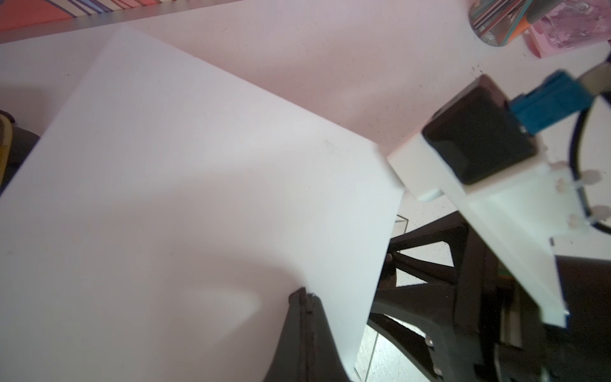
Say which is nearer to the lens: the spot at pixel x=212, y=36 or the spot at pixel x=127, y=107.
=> spot at pixel x=127, y=107
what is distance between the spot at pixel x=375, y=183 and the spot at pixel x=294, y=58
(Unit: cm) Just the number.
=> 24.0
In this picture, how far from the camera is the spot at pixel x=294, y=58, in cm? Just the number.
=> 28.4
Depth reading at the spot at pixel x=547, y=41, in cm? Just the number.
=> 36.2
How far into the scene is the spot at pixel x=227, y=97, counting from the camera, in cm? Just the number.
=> 11.4
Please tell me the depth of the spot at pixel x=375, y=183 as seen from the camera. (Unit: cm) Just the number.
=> 11.1
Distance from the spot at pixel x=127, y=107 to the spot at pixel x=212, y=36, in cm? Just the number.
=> 22.7
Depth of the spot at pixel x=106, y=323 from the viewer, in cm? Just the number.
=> 8.5
